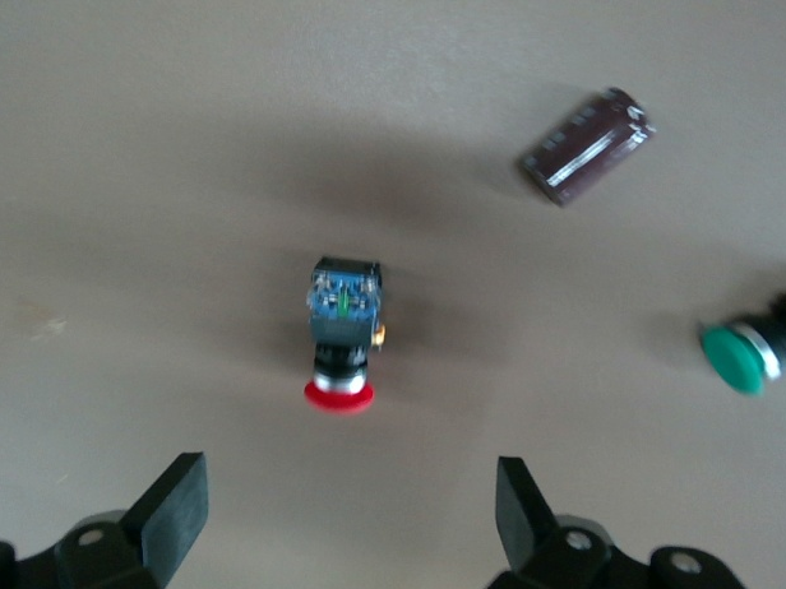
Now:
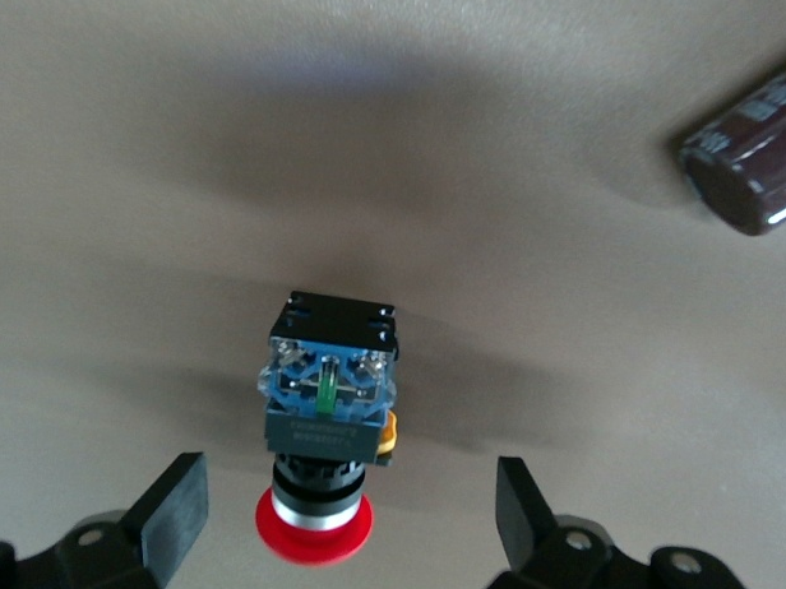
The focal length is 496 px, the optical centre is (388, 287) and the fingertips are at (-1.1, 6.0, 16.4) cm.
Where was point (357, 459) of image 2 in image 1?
[361, 345]
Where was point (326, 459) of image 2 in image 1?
[343, 346]
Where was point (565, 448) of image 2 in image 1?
[492, 358]
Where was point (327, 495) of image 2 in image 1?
[345, 368]
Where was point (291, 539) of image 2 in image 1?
[326, 400]
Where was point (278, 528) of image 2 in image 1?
[319, 395]
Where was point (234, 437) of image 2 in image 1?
[291, 356]
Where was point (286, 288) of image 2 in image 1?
[319, 253]
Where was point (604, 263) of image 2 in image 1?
[496, 231]
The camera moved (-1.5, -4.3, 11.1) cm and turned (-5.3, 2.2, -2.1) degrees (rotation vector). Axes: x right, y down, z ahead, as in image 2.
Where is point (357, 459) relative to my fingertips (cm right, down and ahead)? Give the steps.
In image 1: (361, 345)
Lens distortion: small
Without the rotation = (361, 345) rotated by (5.3, -2.2, 2.1) degrees = (341, 298)
Parallax in y = 298 - 459 = -161 px
Pixels from centre = 298 - 287 = 11 px
Depth = (focal length · move down - pixels from centre · move ahead) / parallax = (496 · (-4.3) - 11 · 11.1) / (-161) = (-2132.8 - 122.1) / (-161) = -2254.9 / (-161) = 14.0 cm
Right of the camera = (x - centre x) · depth / focal length = (357 - 388) · 14.0 / 496 = -0.9 cm
Down from the camera = (y - centre y) · depth / focal length = (459 - 287) · 14.0 / 496 = 4.9 cm
From the fingertips = (right, down, depth) - fingertips = (-0.9, 4.9, 14.0) - (-1.1, 6.0, 16.4) = (0.2, -1.1, -2.4) cm
Between the fingers? maybe
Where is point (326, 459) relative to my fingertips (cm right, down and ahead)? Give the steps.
In image 1: (343, 346)
Lens distortion: small
Without the rotation = (343, 346) rotated by (5.3, -2.2, 2.1) degrees = (323, 298)
Parallax in y = 298 - 459 = -161 px
Pixels from centre = 298 - 287 = 11 px
Depth = (focal length · move down - pixels from centre · move ahead) / parallax = (496 · (-4.3) - 11 · 11.1) / (-161) = (-2132.8 - 122.1) / (-161) = -2254.9 / (-161) = 14.0 cm
Right of the camera = (x - centre x) · depth / focal length = (326 - 388) · 14.0 / 496 = -1.8 cm
Down from the camera = (y - centre y) · depth / focal length = (459 - 287) · 14.0 / 496 = 4.9 cm
From the fingertips = (right, down, depth) - fingertips = (-1.8, 4.9, 14.0) - (-1.1, 6.0, 16.4) = (-0.7, -1.1, -2.4) cm
Between the fingers? maybe
